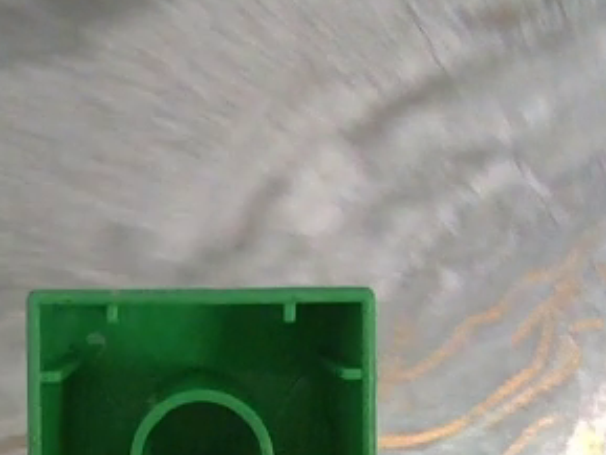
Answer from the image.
Pixel (x=22, y=382) and the table @ (x=596, y=439): distance?
Answer:
approx. 13.8 cm
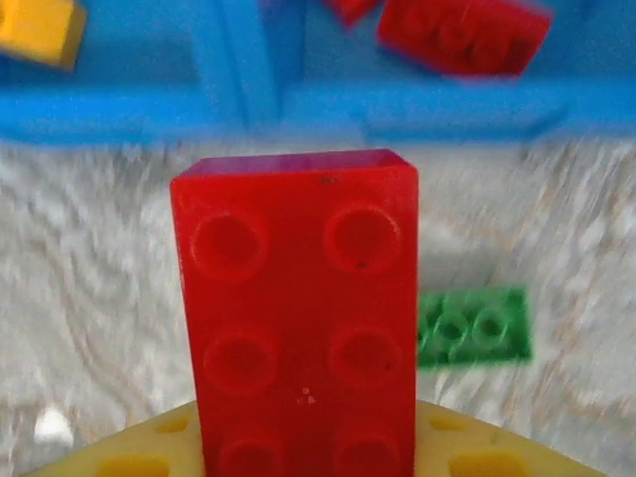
Pixel (x=181, y=114) and pixel (x=101, y=310): distance?
Answer:
approx. 11.5 cm
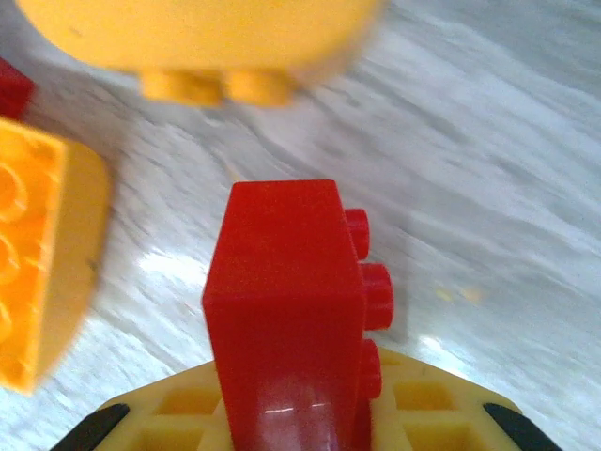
The orange brick @ (x=37, y=273) and the red brick @ (x=282, y=300): distance?
Answer:
approx. 7.4 cm
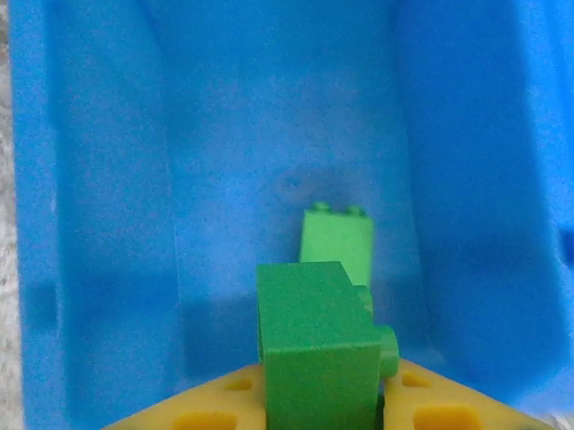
The dark green studded plastic brick @ (x=316, y=337) and pixel (x=496, y=159): distance?
Answer:
approx. 10.3 cm
